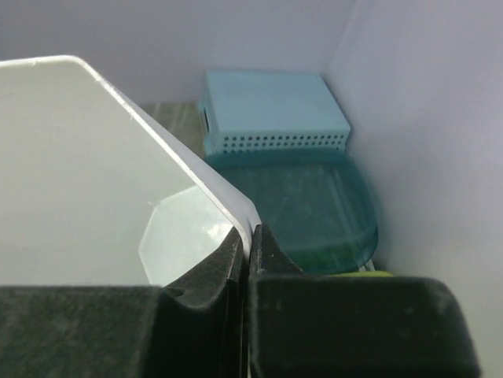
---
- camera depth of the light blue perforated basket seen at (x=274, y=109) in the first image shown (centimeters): 67.0
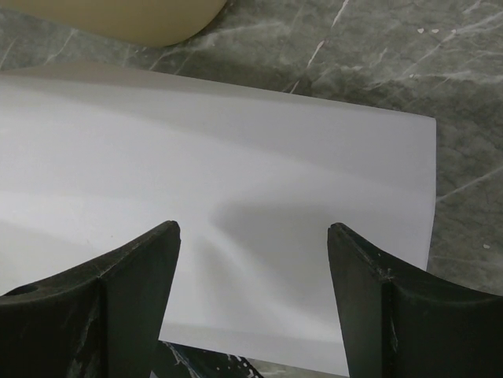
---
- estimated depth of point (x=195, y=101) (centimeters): 20.8
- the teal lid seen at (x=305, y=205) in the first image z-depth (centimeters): 67.1
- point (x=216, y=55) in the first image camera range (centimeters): 69.3
